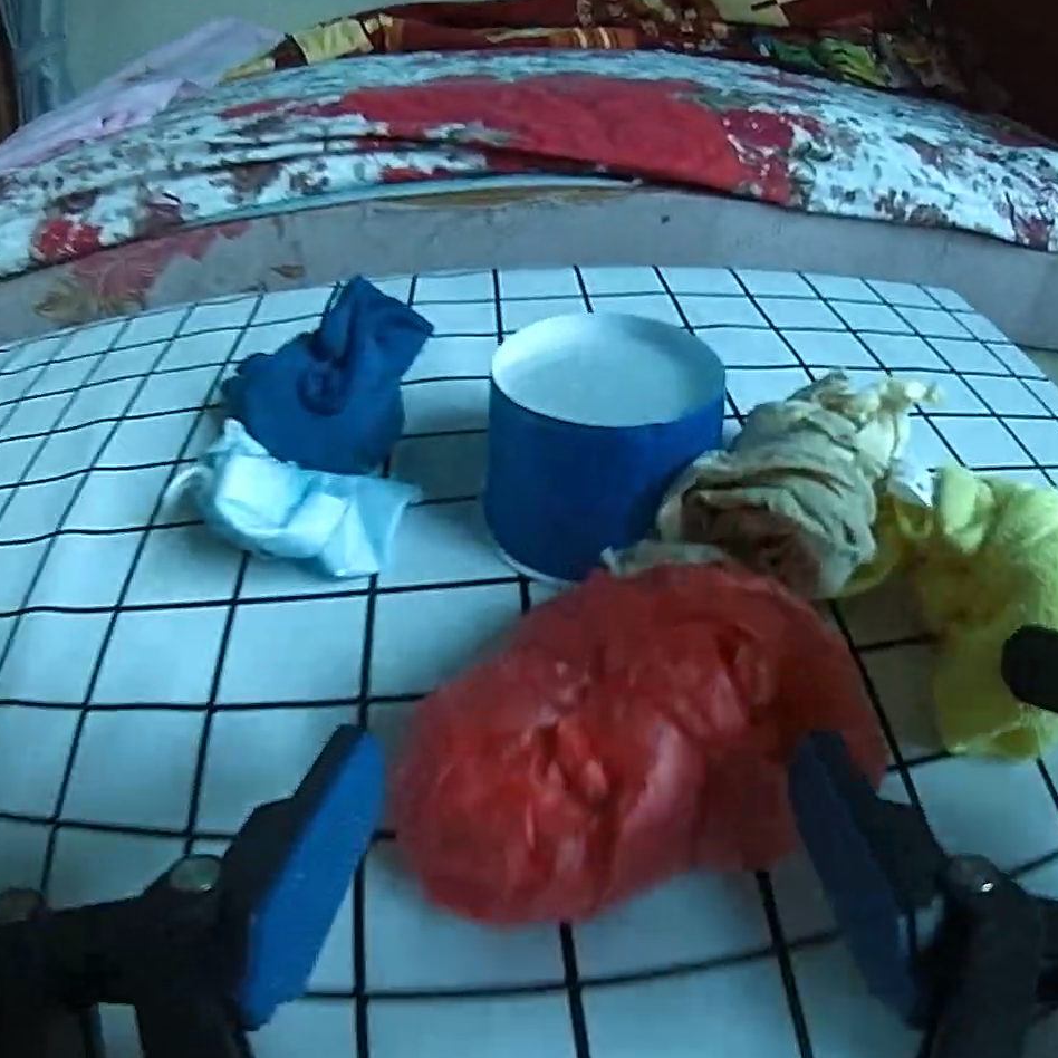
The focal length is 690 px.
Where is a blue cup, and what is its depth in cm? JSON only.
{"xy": [600, 449], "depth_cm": 17.3}
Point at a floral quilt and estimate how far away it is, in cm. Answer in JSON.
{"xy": [489, 147], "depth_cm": 37.0}
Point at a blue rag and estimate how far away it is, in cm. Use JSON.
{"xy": [333, 382], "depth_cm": 20.5}
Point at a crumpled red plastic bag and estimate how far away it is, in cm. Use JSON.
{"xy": [612, 750], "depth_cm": 11.7}
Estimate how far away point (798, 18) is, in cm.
87.0
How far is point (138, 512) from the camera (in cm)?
21.6
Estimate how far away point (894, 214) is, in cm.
40.8
